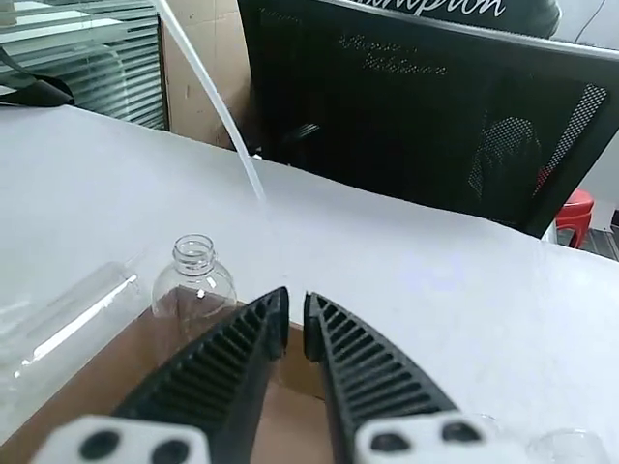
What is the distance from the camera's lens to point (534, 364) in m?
0.33

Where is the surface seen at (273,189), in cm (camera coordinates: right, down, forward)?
(-5.0, -4.7, 48.5)

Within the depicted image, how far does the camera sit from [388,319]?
0.34 meters

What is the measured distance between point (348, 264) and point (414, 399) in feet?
1.01

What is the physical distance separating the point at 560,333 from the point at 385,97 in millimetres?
303

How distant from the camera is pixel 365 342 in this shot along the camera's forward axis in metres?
0.11

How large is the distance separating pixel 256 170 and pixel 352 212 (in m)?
0.13

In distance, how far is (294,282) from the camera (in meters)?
0.36

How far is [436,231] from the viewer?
1.500 ft

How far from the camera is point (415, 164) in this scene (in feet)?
1.84

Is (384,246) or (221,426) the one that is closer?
(221,426)

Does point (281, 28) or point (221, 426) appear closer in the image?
point (221, 426)

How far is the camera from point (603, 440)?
28.0 centimetres

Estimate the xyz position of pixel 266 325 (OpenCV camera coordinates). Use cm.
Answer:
(-1.4, 2.5, 11.7)

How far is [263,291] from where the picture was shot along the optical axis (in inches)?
13.79

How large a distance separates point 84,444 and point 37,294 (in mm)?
298

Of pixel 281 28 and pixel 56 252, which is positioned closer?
pixel 56 252

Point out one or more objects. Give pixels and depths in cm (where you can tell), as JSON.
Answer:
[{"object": "brown cardboard", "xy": [111, 391], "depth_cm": 24.3}, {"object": "thin white tube", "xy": [222, 111]}]
